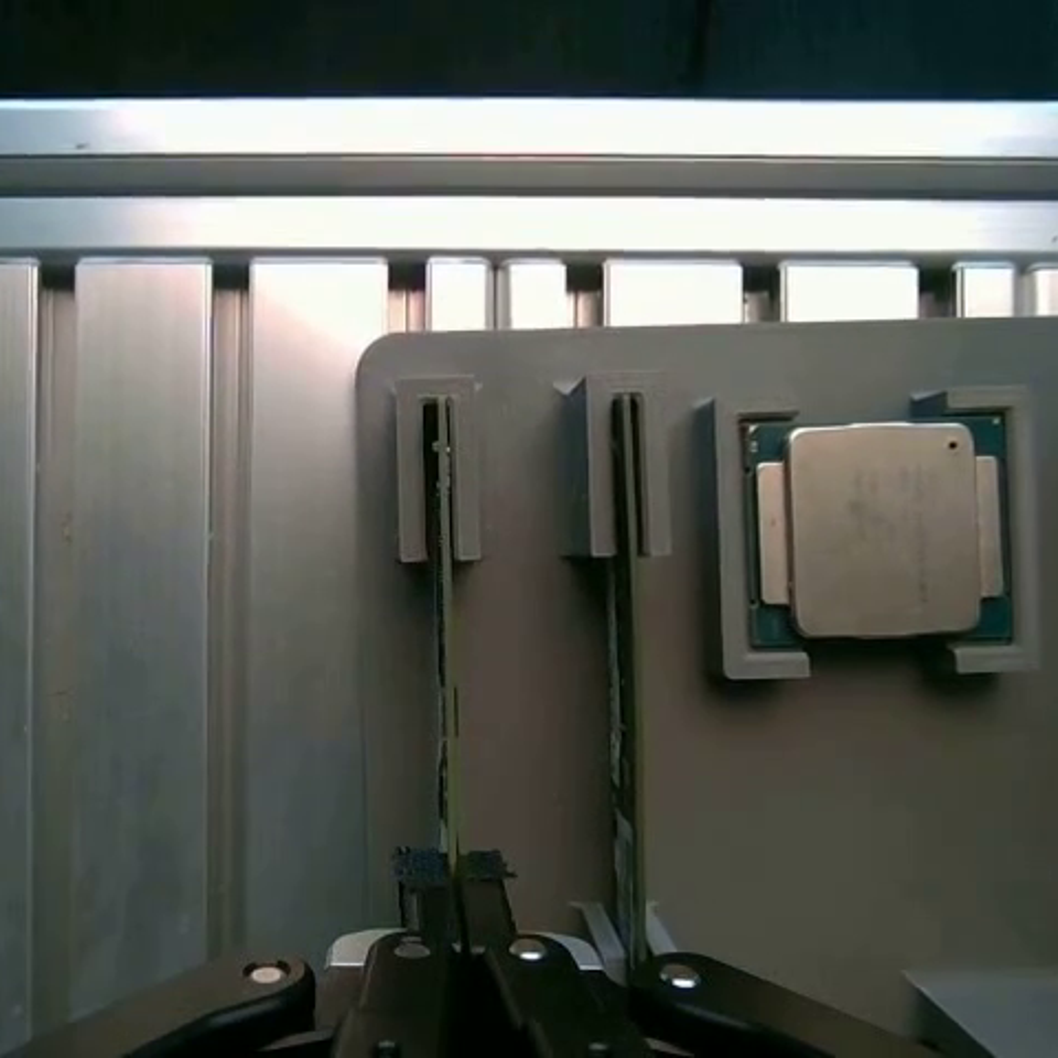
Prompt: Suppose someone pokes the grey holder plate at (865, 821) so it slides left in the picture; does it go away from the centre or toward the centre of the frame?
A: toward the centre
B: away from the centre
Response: A

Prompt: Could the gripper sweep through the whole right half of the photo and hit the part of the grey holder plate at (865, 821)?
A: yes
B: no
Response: A

